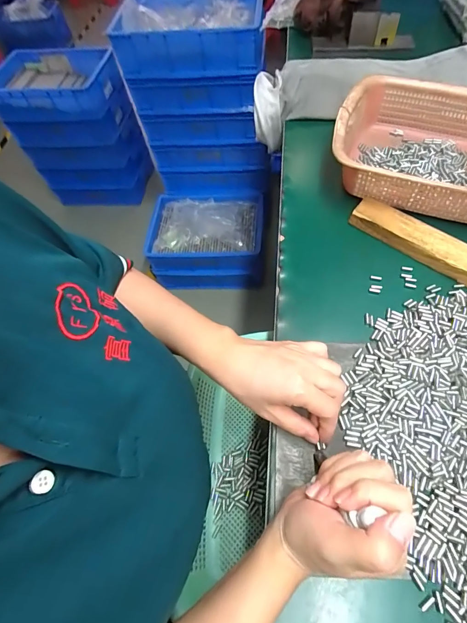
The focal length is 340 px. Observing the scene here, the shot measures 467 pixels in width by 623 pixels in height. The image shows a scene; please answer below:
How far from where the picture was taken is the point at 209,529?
1.357ft

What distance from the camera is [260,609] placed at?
0.227 meters

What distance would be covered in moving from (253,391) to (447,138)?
51.0cm

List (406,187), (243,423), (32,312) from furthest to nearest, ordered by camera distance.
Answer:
(243,423) → (406,187) → (32,312)

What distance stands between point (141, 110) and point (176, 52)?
0.660 ft

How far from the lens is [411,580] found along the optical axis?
0.850 feet

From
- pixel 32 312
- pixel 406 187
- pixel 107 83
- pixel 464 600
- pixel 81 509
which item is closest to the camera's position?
pixel 81 509

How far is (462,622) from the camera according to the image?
0.241m

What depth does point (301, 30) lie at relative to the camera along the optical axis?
0.752 metres

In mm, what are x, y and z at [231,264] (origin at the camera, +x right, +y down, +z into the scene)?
(2, -170, 1259)

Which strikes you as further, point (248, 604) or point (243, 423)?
point (243, 423)

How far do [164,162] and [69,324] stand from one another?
3.662 ft

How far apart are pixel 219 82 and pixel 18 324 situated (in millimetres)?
1015

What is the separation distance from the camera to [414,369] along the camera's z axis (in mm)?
331

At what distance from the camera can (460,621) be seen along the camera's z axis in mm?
242

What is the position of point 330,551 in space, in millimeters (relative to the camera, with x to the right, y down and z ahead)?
(58, 140, 195)

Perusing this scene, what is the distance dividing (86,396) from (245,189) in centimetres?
117.5

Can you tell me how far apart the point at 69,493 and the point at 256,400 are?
0.504 ft

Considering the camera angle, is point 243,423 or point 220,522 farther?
point 243,423

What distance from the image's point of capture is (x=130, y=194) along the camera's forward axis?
166.8cm

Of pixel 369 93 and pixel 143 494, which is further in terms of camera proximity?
pixel 369 93

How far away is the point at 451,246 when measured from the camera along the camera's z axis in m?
0.395

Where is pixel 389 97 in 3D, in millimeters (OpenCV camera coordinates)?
(244, -331, 507)
